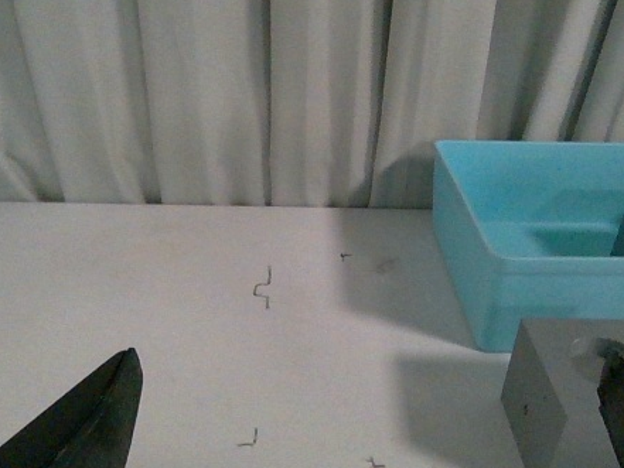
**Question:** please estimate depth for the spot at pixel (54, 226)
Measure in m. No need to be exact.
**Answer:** 0.64

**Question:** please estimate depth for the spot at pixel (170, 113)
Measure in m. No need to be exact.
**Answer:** 0.62

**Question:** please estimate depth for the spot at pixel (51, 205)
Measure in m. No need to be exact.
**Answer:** 0.68

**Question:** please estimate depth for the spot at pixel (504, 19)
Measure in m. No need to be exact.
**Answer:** 0.58

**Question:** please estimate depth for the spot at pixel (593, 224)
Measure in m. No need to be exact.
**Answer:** 0.67

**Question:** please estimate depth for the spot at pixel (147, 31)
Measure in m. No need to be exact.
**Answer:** 0.56

